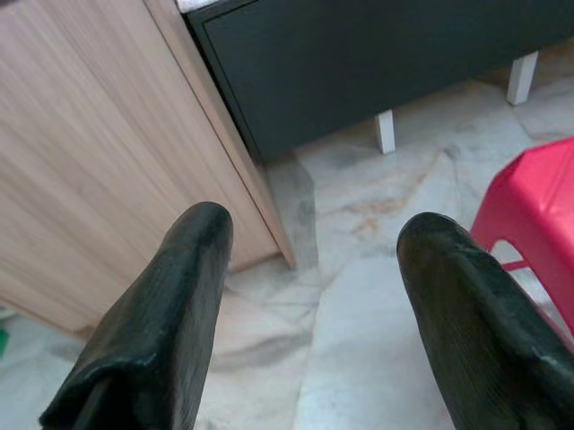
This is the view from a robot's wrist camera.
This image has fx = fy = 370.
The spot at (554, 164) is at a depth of 0.373 m.
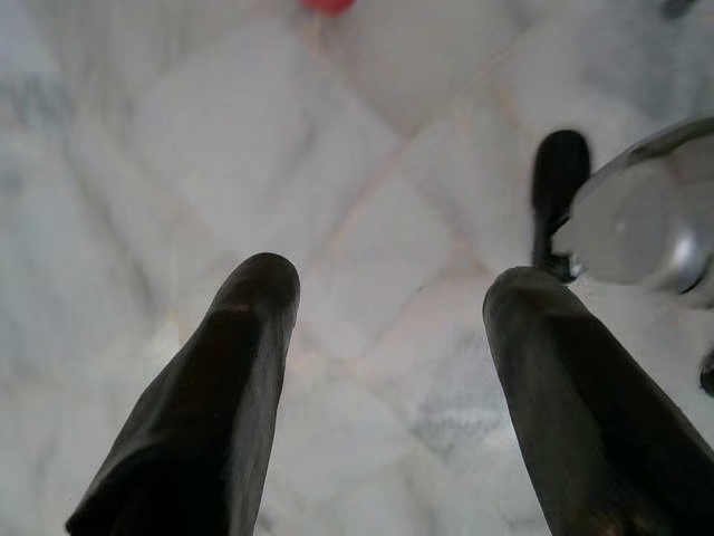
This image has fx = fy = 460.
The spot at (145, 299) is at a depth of 0.737 m.
